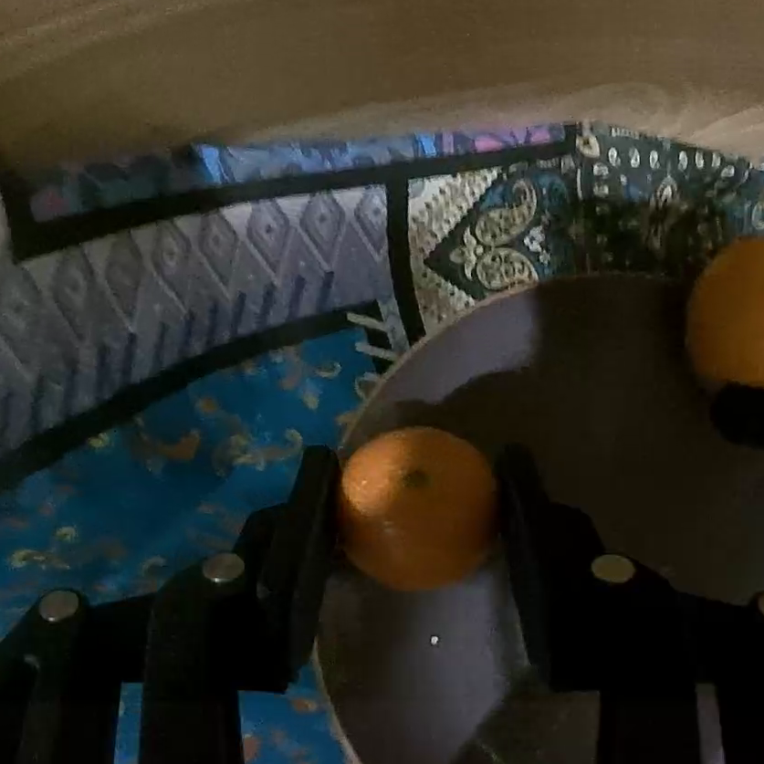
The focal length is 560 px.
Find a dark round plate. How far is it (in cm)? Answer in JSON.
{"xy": [477, 758], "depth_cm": 10.5}
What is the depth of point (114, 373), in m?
0.12
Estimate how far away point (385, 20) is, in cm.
15.1
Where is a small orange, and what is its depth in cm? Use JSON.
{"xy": [417, 495], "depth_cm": 9.8}
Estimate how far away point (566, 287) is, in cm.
18.3
